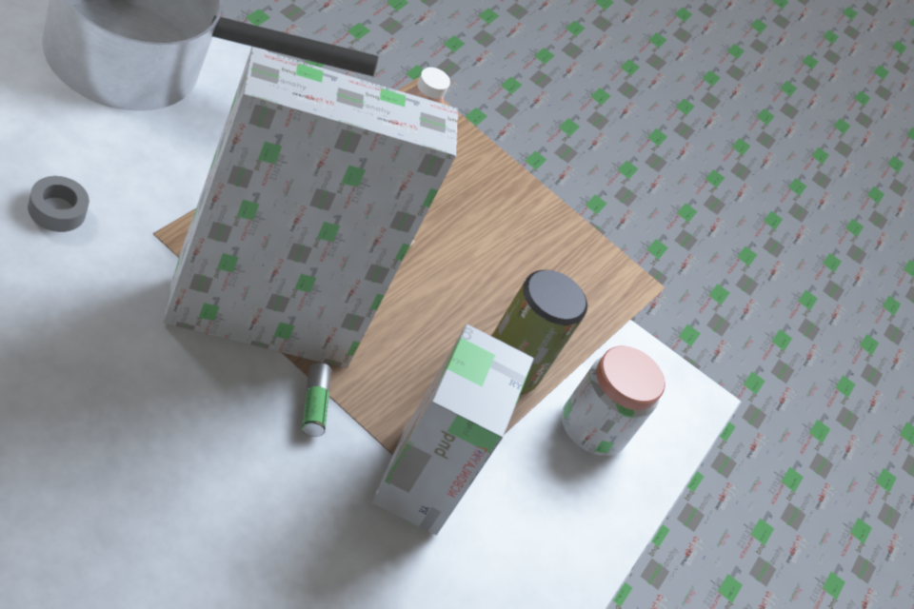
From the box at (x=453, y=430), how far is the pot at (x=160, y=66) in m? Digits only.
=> 0.52
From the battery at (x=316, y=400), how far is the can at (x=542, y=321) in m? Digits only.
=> 0.22
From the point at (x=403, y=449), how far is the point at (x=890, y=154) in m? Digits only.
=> 2.54
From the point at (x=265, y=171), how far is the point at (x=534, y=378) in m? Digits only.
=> 0.37
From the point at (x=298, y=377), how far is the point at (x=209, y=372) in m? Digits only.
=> 0.08
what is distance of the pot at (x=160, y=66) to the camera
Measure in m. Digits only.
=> 1.50
